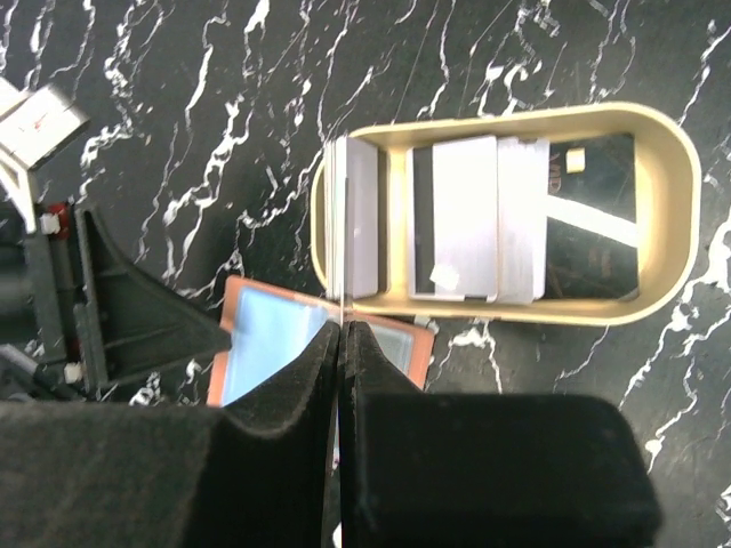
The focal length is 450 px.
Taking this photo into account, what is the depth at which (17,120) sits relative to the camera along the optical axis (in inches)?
8.88

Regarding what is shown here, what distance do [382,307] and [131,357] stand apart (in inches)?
5.93

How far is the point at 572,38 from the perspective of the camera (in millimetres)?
245

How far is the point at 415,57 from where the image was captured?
10.94 inches

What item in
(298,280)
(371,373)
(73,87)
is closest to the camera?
(371,373)

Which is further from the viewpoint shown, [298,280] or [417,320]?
[298,280]

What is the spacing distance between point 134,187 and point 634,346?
1.239 ft

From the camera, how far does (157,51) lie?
35.3 centimetres

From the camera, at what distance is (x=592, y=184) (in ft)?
0.769

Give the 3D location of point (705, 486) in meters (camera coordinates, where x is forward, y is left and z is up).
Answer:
(0.233, -0.177, -0.109)

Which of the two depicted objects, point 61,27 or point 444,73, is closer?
point 444,73

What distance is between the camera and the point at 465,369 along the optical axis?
276mm

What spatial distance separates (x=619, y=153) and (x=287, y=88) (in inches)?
8.44

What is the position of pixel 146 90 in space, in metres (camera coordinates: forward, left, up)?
(0.359, 0.177, 0.151)

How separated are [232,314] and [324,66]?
0.615 feet

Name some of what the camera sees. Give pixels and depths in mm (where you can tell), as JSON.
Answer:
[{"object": "silvery-grey card", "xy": [351, 218]}, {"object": "tan oval tray", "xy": [674, 171], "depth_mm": 210}, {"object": "dark card", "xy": [593, 217], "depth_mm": 235}]

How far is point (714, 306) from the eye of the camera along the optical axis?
0.227 meters

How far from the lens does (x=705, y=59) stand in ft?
0.735
